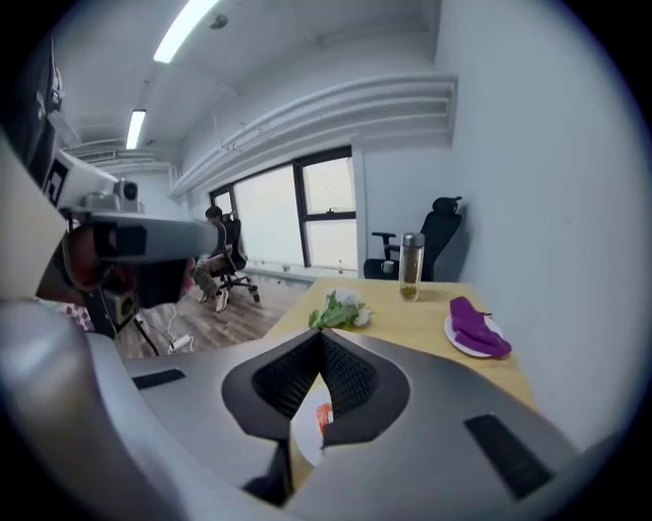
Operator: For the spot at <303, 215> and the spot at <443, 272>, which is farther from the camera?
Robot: spot at <303, 215>
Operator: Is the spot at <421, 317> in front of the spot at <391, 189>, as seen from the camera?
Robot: Yes
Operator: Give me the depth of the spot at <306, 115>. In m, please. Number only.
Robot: 1.25
